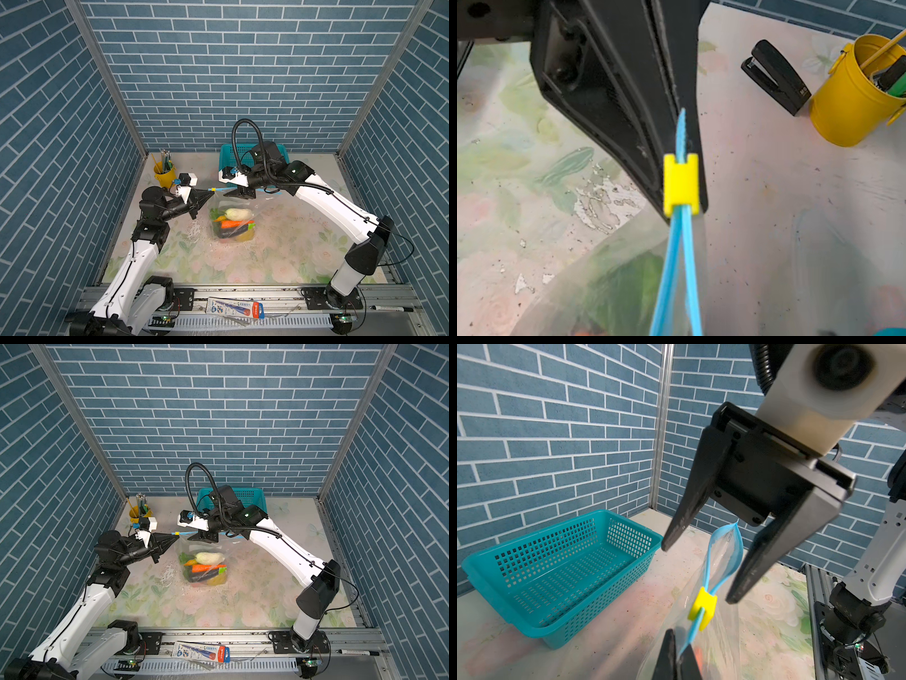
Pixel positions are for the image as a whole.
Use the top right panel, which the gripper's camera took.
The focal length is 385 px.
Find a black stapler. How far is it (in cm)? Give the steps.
Pixel: (778, 75)
Edge pixels: (751, 52), (806, 103)
Size in the image = √((806 − 751)² + (103 − 52)²) = 75 px
Actual size ≈ 9.9 cm
Depth = focal length × actual size ÷ size in the image = 385 × 9.9 ÷ 75 = 50.8 cm
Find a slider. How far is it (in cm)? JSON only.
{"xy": [681, 186], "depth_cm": 10.1}
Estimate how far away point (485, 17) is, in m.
0.115
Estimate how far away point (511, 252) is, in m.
0.370
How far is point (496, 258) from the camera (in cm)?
36.5
